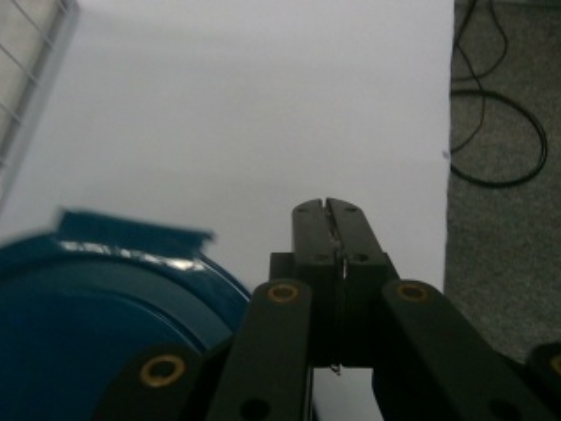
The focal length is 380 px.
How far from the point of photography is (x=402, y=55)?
22.0 cm

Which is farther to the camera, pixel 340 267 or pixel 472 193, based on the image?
pixel 472 193

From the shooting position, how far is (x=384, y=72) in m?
0.22

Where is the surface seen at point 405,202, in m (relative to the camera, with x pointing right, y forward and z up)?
(0.064, 0.193, 0.004)

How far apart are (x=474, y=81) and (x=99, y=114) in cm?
106.2

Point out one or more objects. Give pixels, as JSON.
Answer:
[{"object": "container", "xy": [71, 323]}]

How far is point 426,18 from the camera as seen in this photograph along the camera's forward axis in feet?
0.75

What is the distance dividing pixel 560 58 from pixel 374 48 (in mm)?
1132

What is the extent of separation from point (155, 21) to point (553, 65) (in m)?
1.18

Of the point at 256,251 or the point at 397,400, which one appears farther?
the point at 256,251

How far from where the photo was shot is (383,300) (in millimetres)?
70

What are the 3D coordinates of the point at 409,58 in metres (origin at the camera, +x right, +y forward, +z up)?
(0.075, 0.219, 0.089)

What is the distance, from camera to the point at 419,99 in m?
0.21

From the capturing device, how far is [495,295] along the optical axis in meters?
0.84

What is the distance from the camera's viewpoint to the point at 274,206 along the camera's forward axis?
198mm

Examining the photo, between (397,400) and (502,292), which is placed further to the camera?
(502,292)

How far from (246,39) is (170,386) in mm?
219

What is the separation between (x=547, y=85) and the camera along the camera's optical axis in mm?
1005
